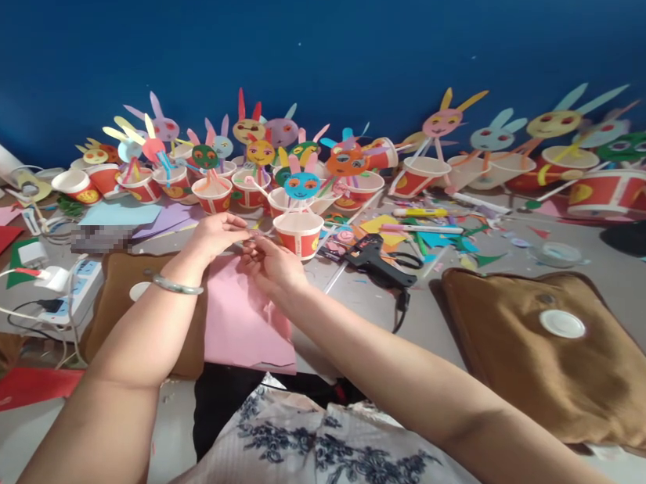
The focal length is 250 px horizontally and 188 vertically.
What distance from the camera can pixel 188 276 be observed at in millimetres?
281

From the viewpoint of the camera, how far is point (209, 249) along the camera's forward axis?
31.1 centimetres

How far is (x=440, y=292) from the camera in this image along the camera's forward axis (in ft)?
1.50

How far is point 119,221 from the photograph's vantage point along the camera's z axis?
388 mm

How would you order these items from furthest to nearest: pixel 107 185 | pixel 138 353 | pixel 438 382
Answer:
pixel 107 185, pixel 438 382, pixel 138 353

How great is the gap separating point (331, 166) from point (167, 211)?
33.3 centimetres

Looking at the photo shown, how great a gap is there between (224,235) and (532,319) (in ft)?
1.31

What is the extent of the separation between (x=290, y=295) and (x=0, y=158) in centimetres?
72.0

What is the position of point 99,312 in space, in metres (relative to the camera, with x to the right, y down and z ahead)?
(-0.292, 0.135, 0.267)

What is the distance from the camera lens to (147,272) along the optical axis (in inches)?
11.47

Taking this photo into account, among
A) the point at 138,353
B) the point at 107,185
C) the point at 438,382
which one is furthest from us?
the point at 107,185

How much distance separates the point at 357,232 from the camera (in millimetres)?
510

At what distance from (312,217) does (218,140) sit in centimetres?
26.2

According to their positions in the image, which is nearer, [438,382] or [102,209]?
[438,382]

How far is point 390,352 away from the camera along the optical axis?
30.0cm

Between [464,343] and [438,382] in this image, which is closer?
[438,382]

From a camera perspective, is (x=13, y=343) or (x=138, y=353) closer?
(x=138, y=353)

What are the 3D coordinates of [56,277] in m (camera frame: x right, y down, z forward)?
(-0.361, 0.073, 0.249)

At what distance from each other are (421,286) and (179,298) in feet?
1.17

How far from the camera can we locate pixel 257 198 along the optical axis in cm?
48.5

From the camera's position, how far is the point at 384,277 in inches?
17.36

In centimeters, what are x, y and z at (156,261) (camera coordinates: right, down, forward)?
(-23.4, 4.2, 31.4)

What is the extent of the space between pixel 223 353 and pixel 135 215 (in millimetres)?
376
